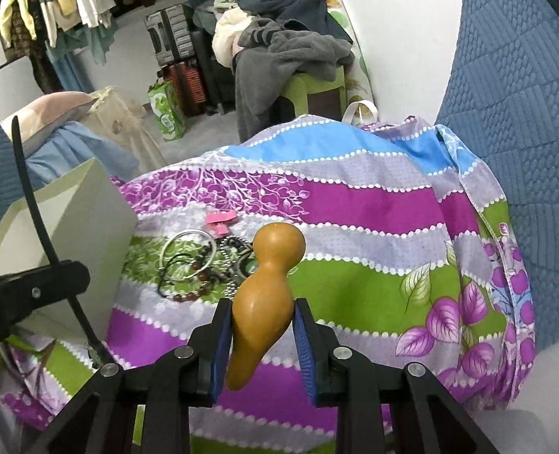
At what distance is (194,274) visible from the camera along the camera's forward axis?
231 mm

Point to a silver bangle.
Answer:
(187,254)

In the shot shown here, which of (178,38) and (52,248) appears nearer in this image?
(52,248)

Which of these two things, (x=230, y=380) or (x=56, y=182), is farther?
(x=56, y=182)

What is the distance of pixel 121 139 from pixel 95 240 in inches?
25.58

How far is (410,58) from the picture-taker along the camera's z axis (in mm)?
410

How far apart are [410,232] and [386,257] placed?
4.5 centimetres

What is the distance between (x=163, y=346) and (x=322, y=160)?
289 millimetres

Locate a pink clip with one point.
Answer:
(220, 218)

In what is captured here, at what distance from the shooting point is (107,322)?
0.198 m

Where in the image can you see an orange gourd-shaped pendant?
[262, 291]

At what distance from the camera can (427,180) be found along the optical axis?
277mm

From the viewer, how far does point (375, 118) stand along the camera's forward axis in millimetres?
495

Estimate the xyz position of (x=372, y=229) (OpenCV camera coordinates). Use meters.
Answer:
(0.100, 0.002, 0.254)

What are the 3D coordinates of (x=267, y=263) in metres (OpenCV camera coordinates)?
(-0.006, 0.018, 0.121)

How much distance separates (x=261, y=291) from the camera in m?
0.108

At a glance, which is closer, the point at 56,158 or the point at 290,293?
the point at 290,293

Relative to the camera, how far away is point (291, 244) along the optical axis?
122 millimetres

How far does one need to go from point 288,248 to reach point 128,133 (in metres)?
0.850

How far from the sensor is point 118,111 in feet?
2.097

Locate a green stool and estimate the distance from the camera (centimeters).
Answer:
(315, 88), 61.3 centimeters
